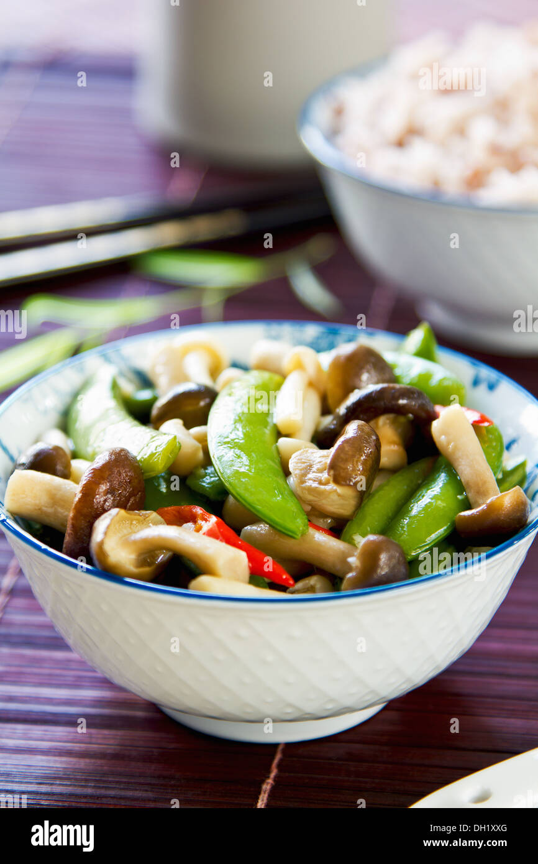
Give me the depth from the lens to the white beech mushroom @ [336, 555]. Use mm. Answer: I'd say 322 millimetres.
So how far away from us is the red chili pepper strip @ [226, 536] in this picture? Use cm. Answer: 32.4 centimetres, roughly.
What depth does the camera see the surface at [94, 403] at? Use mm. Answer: Its depth is about 374 millimetres.
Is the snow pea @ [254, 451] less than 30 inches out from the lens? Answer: yes
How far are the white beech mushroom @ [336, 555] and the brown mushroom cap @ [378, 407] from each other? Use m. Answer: roughly 0.043 metres
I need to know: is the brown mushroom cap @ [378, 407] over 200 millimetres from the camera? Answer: yes
